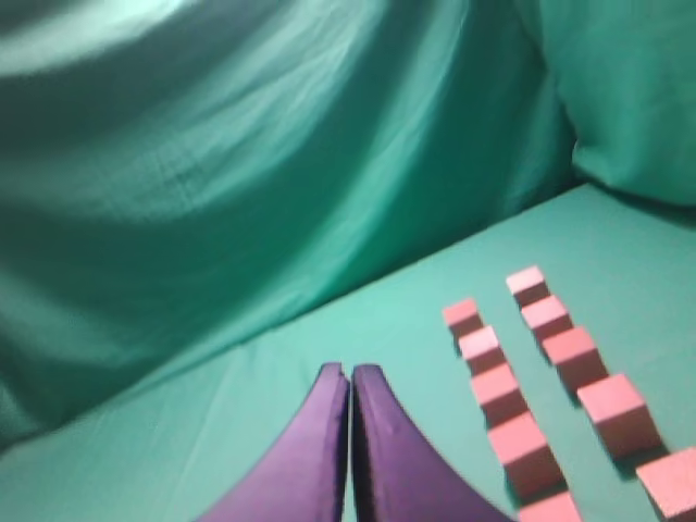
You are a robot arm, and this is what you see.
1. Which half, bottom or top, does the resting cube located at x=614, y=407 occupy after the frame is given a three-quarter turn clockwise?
top
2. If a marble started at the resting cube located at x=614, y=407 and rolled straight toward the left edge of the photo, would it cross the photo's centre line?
yes
